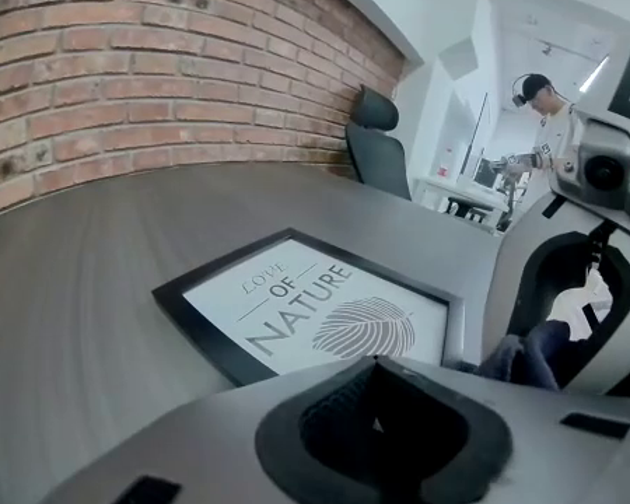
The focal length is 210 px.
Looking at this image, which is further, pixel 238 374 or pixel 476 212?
pixel 476 212

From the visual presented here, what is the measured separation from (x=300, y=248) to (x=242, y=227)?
92 mm

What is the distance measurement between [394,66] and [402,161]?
0.557m

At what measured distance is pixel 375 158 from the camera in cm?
86.1

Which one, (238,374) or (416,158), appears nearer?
(238,374)

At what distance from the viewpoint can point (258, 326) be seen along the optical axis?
0.133 meters

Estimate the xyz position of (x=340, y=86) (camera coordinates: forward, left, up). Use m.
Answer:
(0.768, -0.073, 0.704)

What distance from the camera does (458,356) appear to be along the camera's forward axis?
0.117 meters

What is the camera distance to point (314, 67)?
65.4 centimetres

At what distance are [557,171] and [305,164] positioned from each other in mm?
874

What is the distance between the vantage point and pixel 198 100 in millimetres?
496

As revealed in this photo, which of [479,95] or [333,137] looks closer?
[333,137]

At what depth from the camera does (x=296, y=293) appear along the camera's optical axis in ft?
0.538

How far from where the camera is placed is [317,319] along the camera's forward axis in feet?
0.469

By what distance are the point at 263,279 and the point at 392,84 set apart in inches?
51.92

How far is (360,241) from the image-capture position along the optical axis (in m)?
0.268

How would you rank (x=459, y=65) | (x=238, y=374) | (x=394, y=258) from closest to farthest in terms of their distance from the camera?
(x=238, y=374) → (x=394, y=258) → (x=459, y=65)

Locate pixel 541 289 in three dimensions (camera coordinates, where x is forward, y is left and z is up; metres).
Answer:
(0.068, -0.113, -0.020)

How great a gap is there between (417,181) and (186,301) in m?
1.393

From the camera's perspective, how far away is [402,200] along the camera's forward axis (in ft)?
1.661

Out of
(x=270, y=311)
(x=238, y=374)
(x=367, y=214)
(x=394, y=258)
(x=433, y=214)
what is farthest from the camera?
(x=433, y=214)

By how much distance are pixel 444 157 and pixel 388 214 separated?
4.098ft

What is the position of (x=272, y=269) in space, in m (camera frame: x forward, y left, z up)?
(0.188, 0.037, -0.015)
